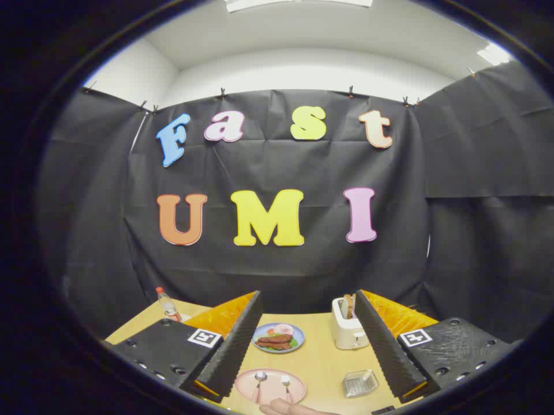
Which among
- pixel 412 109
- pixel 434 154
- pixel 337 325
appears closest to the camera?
pixel 337 325

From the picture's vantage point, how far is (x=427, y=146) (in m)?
0.717

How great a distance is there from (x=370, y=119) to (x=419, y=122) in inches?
12.76

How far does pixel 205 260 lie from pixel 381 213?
92.0 cm

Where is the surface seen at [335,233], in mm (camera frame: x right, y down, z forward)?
(268, 140, 824)

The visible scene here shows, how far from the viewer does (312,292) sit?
0.814 metres

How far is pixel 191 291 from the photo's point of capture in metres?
0.850

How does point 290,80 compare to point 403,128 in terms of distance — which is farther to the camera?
point 290,80

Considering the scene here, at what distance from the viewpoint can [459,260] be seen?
1.685 feet

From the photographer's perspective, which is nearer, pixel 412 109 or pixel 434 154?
pixel 434 154

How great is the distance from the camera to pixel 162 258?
874 mm

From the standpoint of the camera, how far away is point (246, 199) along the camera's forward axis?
869 mm

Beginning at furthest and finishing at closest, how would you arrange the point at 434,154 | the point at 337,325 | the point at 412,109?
the point at 412,109 > the point at 434,154 > the point at 337,325

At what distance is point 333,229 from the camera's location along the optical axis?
827mm

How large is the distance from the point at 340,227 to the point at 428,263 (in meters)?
0.582

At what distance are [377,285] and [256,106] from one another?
1.307 meters

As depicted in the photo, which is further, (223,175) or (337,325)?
(223,175)

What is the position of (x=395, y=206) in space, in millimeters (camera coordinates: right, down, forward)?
(591, -8, 800)

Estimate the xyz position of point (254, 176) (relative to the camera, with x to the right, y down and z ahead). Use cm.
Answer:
(-11.1, -16.6, 87.0)

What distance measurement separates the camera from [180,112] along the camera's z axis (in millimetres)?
924

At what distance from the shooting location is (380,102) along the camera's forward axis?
83.0 centimetres

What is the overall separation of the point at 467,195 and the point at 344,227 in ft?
2.060

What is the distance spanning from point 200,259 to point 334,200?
2.444ft
